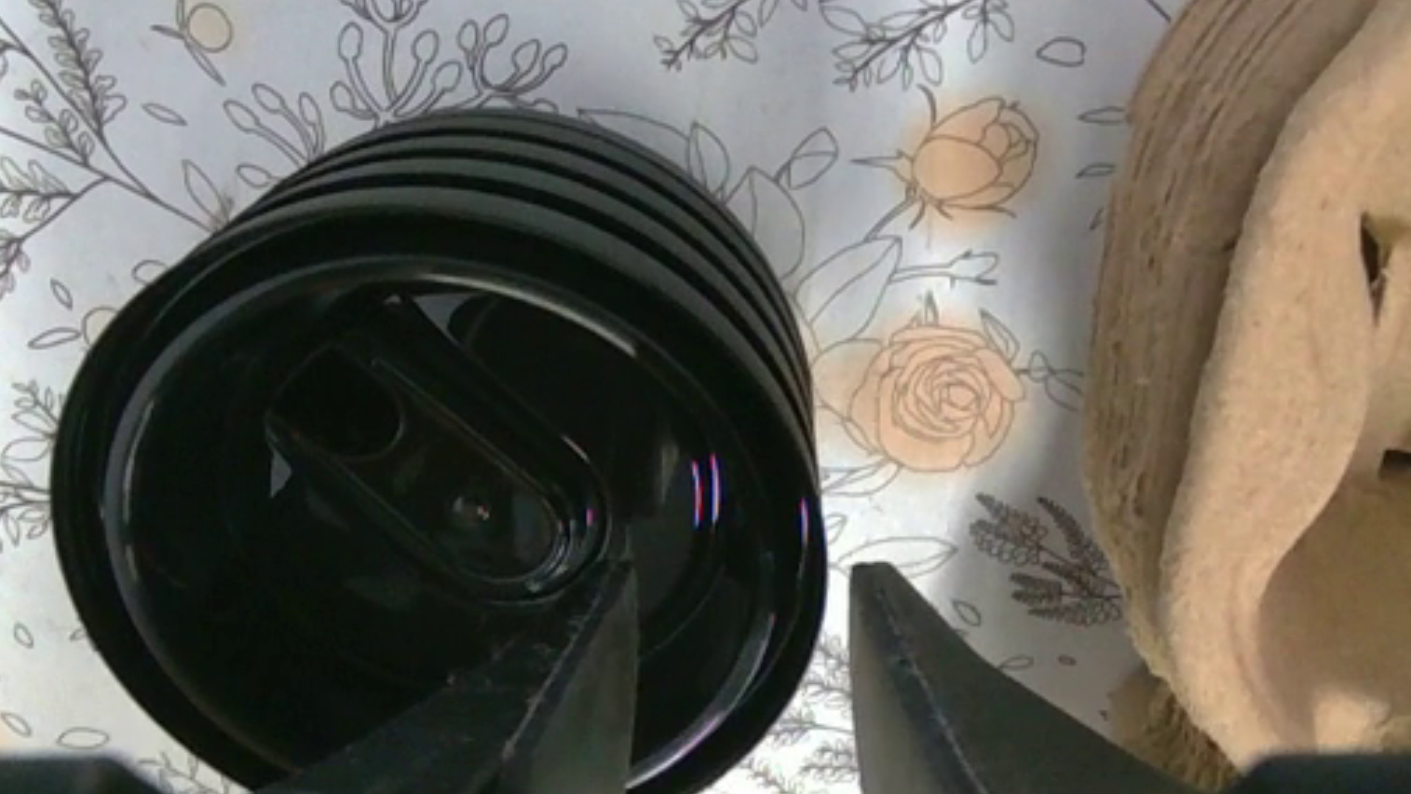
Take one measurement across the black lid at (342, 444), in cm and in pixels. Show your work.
Actual size: about 8.2 cm
Edges: (63, 420), (814, 485)
Size in the image = sqrt((814 - 63)^2 + (485 - 420)^2) = 754 px
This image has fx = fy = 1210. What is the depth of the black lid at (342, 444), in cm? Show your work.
Distance = focal length * actual size / size in the image = 1210 * 8.2 / 754 = 13.2 cm
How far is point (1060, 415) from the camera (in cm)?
19.9
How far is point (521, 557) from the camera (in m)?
0.15
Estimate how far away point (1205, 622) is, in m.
0.12
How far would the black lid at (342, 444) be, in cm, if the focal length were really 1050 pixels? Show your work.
Distance = focal length * actual size / size in the image = 1050 * 8.2 / 754 = 11.4 cm
